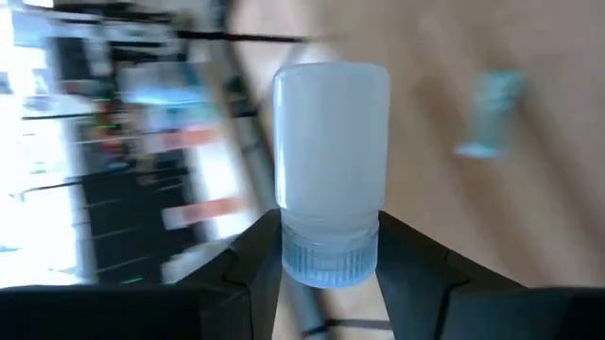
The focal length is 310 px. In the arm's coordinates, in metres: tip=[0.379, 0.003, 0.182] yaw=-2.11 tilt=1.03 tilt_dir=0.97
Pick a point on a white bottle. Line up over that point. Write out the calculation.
White bottle: at (330, 170)
Spot straight below the gripper: (561, 158)
Error right in the image ≈ 0.012 m (measured in the arm's xy plane; from this camera angle, the point appears left of the landing spot)
Error up in the image ≈ 0.026 m (measured in the arm's xy plane; from this camera angle, the point appears below the landing spot)
Image right, in the arm's axes = (cos(yaw), sin(yaw)) = (cos(-2.11), sin(-2.11)) = (-0.513, -0.858)
Image up, in the arm's axes = (-sin(yaw), cos(yaw)) = (0.858, -0.513)
Move = error right * image right + error up * image up = 0.012 * (-0.513, -0.858) + 0.026 * (0.858, -0.513) = (0.016, -0.024) m
Goal = tip + move = (0.379, 0.003) + (0.016, -0.024) = (0.395, -0.021) m
Distance to move = sqrt(0.016^2 + (-0.024)^2) = 0.029 m
Lined up before the move (within 0.02 m)? 0.029 >= 0.02, so no
